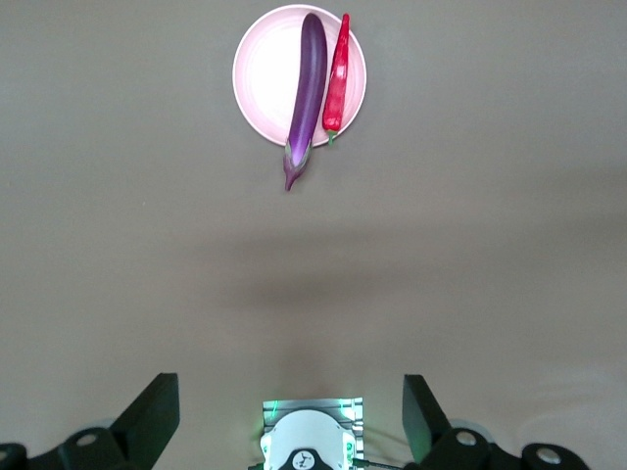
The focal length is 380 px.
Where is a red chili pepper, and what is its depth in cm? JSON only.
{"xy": [339, 74], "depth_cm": 54.6}
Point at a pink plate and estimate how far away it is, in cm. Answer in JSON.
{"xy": [259, 74], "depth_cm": 57.4}
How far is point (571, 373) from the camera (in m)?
0.72
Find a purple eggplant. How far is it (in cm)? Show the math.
Pixel: (306, 82)
Edges: (295, 101), (321, 105)
Size in pixels = √((321 − 295)² + (105 − 101)²) = 26 px
True size ≈ 3.7 cm
Depth = focal length × true size ÷ size in pixels = 380 × 3.7 ÷ 26 = 54.1 cm
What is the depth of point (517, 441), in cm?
76.4
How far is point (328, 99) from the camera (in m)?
0.56
